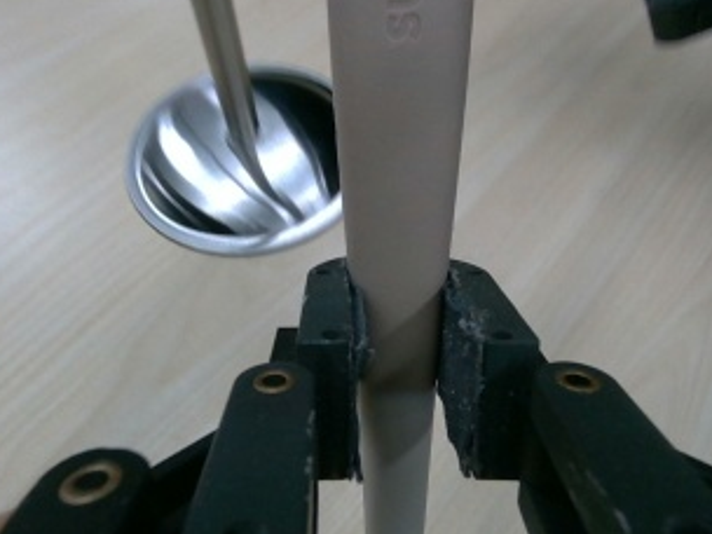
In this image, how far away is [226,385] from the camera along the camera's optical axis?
0.781ft

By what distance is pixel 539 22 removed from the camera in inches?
14.75

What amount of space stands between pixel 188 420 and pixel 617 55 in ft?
1.192

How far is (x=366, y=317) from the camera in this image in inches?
3.71

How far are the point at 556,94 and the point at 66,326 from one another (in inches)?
12.77

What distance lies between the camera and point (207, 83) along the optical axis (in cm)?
32.8

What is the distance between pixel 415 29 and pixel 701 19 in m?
0.253

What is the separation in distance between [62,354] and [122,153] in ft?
0.422

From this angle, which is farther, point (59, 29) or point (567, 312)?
point (59, 29)

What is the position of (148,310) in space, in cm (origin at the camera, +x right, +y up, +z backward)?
(-10.5, -2.2, -25.6)

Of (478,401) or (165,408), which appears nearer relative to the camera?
(478,401)

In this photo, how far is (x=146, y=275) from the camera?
0.873ft

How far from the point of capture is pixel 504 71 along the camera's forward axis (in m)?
0.348

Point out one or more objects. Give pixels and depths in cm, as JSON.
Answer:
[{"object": "skimmer handle", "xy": [401, 218], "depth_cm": 8.0}]

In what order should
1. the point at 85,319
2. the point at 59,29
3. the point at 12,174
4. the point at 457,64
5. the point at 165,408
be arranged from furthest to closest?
1. the point at 59,29
2. the point at 12,174
3. the point at 85,319
4. the point at 165,408
5. the point at 457,64

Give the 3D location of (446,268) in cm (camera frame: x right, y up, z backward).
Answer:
(1.6, 0.0, -9.1)

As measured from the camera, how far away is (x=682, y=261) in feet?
0.902

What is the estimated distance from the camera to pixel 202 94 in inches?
12.71
